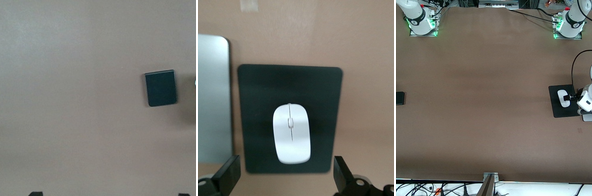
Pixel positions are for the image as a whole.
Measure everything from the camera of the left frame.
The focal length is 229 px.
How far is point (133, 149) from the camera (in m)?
0.614
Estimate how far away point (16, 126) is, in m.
0.604
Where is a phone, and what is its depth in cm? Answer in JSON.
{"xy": [160, 88], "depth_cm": 56.9}
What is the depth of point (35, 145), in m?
0.615
